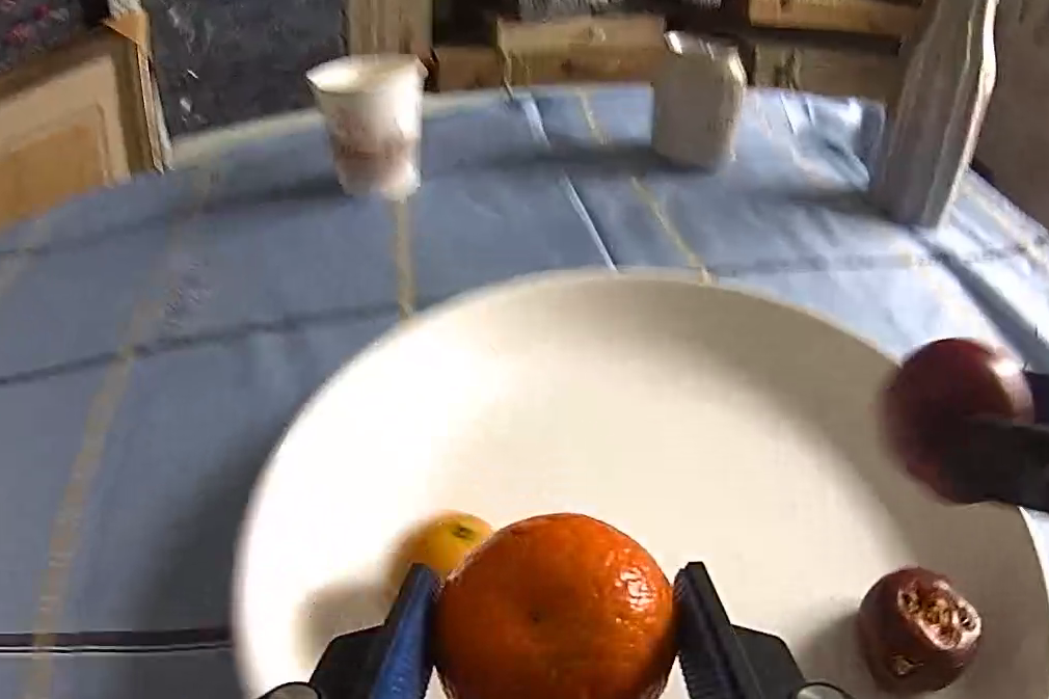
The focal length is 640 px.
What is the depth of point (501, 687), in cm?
9.8
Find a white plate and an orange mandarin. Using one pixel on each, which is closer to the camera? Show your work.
White plate: pixel (648, 363), depth ≈ 25.9 cm
Orange mandarin: pixel (557, 633), depth ≈ 10.0 cm
Comparison: 10.0 < 25.9
Closer to the camera: orange mandarin
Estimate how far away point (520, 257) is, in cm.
34.1
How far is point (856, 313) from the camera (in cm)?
31.7
